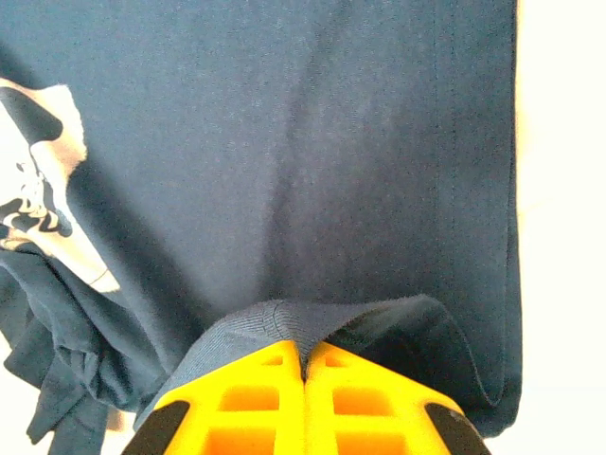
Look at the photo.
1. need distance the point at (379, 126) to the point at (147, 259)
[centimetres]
17.2cm
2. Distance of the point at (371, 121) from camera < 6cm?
no
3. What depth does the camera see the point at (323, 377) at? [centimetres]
7.2cm
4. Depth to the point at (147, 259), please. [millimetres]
244mm
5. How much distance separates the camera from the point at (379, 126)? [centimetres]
15.7cm
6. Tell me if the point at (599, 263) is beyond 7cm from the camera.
yes
